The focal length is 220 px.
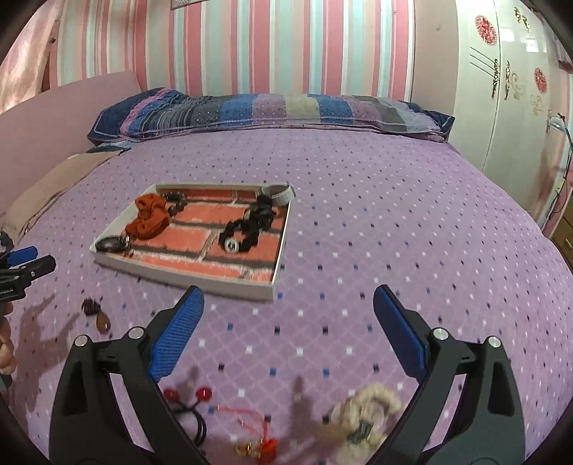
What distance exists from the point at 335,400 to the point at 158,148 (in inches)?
39.60

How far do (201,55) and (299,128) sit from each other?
3.712 ft

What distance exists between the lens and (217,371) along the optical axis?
18.1cm

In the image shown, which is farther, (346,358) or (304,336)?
(304,336)

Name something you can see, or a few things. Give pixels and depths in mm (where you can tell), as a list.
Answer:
- white wardrobe (508, 93)
- shallow brick-patterned tray (186, 277): 248 mm
- striped pillow (265, 109): 953 mm
- cream scrunchie (365, 411)
- brown hair clip (97, 311)
- white band (281, 195)

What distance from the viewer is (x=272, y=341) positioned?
21.3 cm

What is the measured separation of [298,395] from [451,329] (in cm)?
20.6

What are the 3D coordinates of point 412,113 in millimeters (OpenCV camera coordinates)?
(770, -691, 1052)

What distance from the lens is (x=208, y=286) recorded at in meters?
0.25

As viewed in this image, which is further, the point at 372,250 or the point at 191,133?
the point at 191,133

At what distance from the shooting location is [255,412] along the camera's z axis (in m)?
0.15

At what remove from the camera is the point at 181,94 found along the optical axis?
1288 mm

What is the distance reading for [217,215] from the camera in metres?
0.40

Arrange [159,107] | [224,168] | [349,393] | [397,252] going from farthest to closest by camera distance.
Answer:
[159,107], [224,168], [397,252], [349,393]

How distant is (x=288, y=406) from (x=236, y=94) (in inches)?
69.74

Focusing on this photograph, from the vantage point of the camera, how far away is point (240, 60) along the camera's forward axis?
49.57 inches

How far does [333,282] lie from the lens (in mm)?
281

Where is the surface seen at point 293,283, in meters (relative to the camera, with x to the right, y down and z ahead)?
(0.010, 0.073, 0.281)
